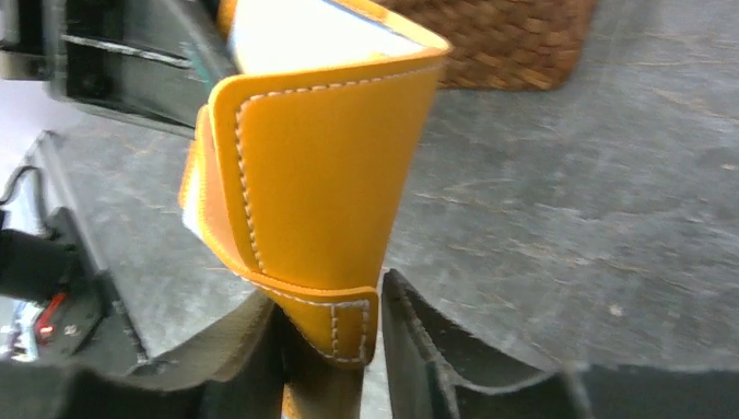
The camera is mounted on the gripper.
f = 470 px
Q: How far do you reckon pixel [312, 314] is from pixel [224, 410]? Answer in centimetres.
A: 3.7 centimetres.
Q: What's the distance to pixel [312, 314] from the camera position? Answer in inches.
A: 3.9 inches.
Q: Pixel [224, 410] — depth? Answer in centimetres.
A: 6.4 centimetres.
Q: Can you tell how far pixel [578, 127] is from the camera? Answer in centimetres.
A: 24.6 centimetres.
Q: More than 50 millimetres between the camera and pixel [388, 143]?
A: Yes.
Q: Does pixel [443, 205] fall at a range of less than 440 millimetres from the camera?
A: Yes.
